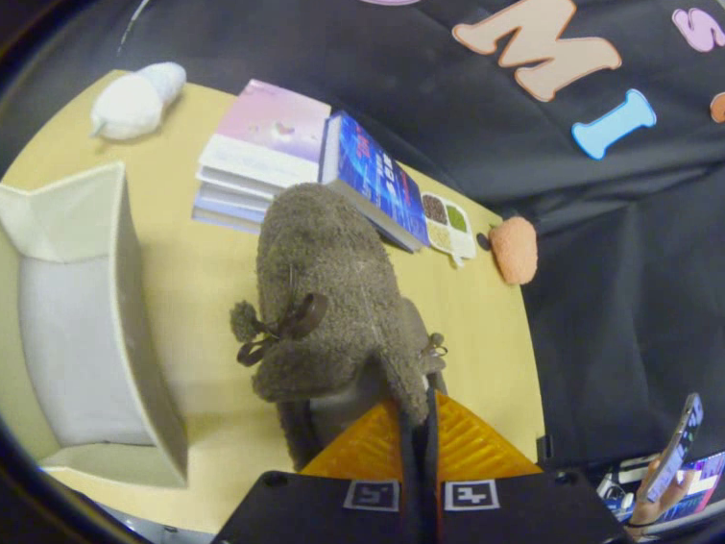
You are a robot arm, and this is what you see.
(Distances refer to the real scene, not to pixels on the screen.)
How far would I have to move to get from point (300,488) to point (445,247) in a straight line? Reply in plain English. In the real scene, point (300,488) and point (445,247) are separated by 60.7 cm, point to point.
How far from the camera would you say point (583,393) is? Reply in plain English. Point (583,393) lies at roughly 87.2 cm from the camera.
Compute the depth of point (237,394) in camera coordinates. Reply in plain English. Relative to the camera, point (237,394) sits at a depth of 31.1 cm.
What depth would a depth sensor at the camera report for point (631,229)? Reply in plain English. Seen from the camera, point (631,229) lies at a depth of 81.8 cm.
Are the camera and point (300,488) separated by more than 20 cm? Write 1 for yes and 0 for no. 0
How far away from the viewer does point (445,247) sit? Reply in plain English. The z-distance from the camera to point (445,247) is 62.9 cm.
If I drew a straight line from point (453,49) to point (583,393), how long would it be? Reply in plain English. Measured in 3D, the distance from point (453,49) to point (583,393) is 131.6 cm.
